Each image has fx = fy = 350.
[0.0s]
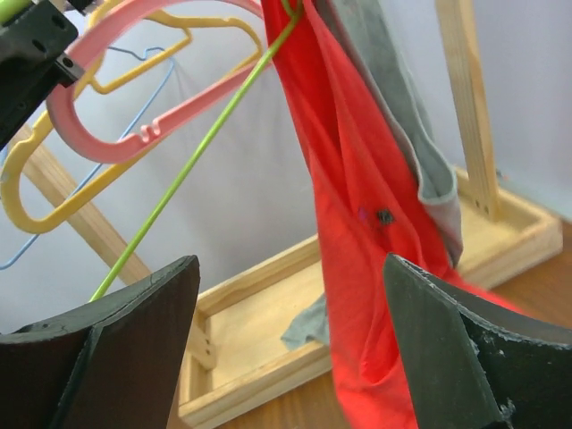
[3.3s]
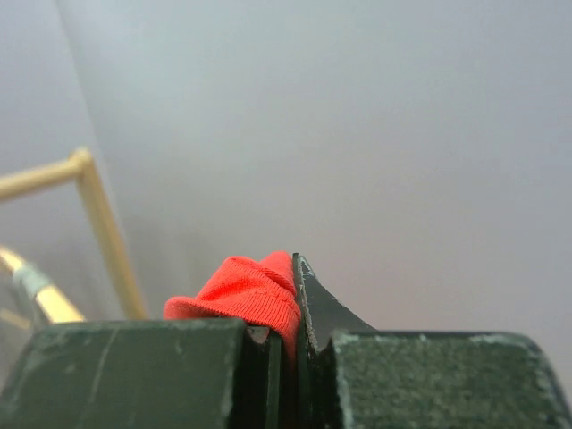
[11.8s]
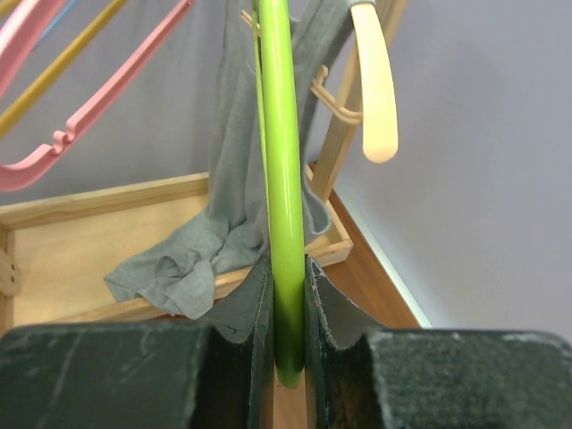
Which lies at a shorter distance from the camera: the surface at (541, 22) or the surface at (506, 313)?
The surface at (541, 22)
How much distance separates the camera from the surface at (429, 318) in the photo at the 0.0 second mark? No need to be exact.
Approximately 10 centimeters
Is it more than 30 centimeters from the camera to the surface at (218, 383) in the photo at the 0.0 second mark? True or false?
True
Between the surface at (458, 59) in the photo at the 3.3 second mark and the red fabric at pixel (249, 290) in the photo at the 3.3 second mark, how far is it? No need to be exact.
Approximately 35 centimeters
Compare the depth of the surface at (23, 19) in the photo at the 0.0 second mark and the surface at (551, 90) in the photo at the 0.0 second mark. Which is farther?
The surface at (551, 90) in the photo at the 0.0 second mark
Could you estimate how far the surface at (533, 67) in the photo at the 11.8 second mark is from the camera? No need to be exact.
Approximately 40 centimeters
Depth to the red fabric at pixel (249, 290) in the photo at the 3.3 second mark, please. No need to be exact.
Approximately 9 centimeters
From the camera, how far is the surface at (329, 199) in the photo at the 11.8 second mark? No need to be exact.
Approximately 78 centimeters
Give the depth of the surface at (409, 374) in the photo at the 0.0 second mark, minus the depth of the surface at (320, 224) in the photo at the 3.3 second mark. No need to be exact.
-39 centimeters
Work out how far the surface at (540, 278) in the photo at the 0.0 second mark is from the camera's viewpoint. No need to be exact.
Approximately 46 centimeters
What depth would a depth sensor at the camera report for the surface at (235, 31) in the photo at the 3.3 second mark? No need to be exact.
Approximately 46 centimeters
